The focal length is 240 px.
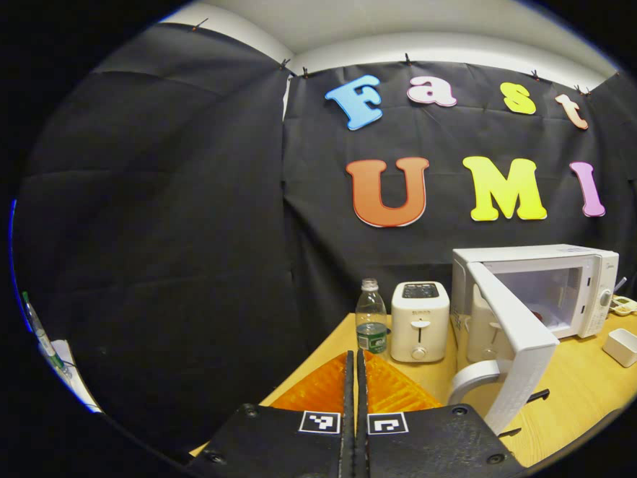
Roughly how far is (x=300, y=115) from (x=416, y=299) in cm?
96.3

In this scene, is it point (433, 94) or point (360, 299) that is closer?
point (360, 299)

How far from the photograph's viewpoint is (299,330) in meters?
0.837

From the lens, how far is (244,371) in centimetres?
64.2

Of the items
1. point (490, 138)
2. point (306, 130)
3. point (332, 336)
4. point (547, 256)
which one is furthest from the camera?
point (306, 130)

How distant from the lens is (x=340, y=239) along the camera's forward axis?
0.815 metres

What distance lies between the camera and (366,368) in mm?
110

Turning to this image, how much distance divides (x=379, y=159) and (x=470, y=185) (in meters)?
0.355

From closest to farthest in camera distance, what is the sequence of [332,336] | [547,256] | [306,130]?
[547,256] → [332,336] → [306,130]

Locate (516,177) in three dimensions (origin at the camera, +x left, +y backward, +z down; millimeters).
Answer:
(-726, -598, -285)

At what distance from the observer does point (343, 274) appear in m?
0.815

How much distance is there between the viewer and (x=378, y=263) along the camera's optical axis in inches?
30.26

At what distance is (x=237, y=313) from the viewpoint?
67.3cm

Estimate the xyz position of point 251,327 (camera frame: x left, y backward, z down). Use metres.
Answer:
(0.236, -0.698, 0.326)

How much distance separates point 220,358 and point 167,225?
0.474 metres

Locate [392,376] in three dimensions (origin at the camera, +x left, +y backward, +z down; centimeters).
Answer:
(-3.6, -9.7, 8.3)

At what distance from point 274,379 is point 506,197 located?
116.3 centimetres

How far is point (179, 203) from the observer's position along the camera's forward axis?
22.48 inches

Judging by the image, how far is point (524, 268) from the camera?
0.933ft

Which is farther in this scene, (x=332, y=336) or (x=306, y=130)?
(x=306, y=130)

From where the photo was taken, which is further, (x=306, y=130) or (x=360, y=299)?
(x=306, y=130)

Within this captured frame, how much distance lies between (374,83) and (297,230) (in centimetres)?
83.8

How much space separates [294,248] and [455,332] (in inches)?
25.01
